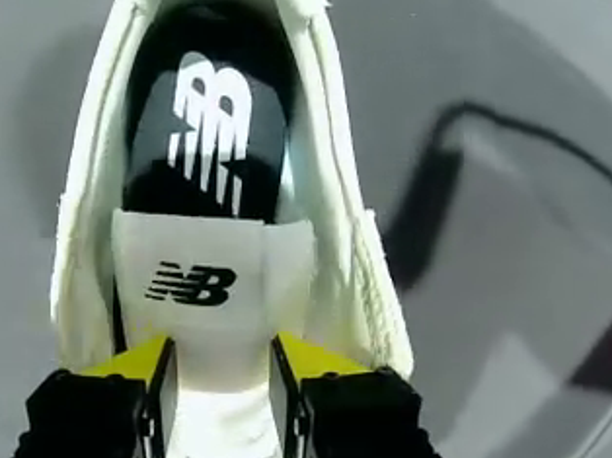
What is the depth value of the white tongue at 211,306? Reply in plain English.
The depth is 11.4 cm.
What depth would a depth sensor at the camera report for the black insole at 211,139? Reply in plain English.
Estimated at 14.7 cm.
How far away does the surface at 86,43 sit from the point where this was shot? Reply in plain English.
The depth is 16.9 cm.
